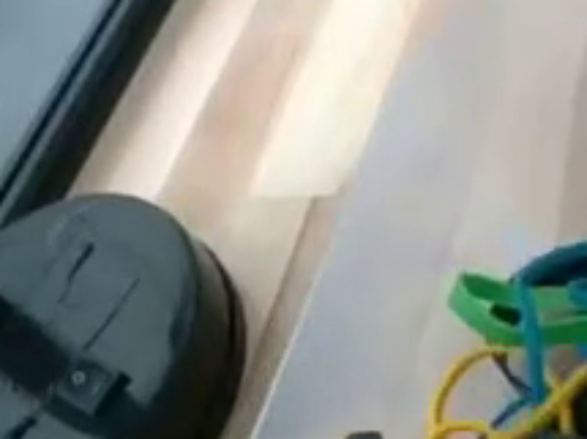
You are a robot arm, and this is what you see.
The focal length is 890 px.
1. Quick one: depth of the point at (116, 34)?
42.0 cm
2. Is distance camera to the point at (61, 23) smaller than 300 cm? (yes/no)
yes
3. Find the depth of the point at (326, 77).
35.4 cm
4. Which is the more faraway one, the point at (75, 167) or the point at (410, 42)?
the point at (75, 167)
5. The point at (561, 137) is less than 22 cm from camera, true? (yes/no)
no
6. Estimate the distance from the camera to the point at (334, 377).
26.3 cm
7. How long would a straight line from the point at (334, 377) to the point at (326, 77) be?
13.7 cm
